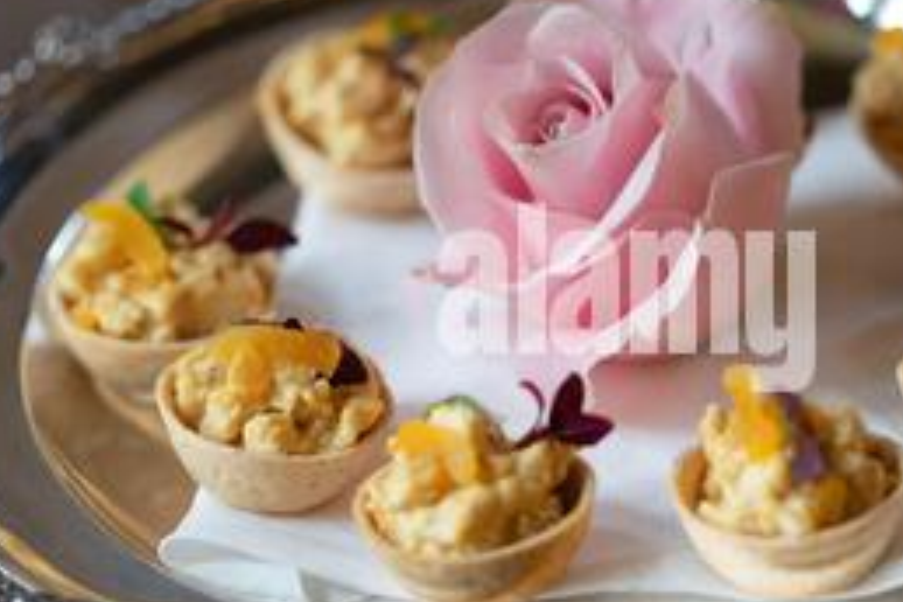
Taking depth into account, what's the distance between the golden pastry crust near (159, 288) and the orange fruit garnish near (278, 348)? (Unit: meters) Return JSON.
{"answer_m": 0.045}
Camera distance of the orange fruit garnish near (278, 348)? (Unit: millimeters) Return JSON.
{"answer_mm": 651}
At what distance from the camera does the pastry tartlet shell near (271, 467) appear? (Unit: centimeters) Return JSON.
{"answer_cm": 64.1}
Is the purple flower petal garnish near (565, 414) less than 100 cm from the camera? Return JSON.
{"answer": true}
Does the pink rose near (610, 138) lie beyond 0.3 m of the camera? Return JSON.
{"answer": true}
